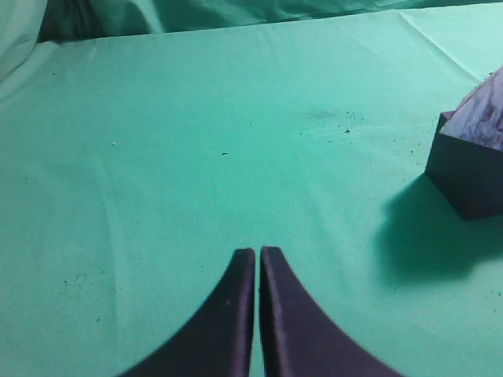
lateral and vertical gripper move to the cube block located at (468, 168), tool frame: 0.159 meters right / 0.027 meters down.
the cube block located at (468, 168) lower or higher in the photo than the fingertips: Higher.
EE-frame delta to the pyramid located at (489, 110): 0.166 meters right / 0.016 meters up / 0.177 meters forward.
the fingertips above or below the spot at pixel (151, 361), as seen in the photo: Above.
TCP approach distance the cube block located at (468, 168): 0.175 meters.
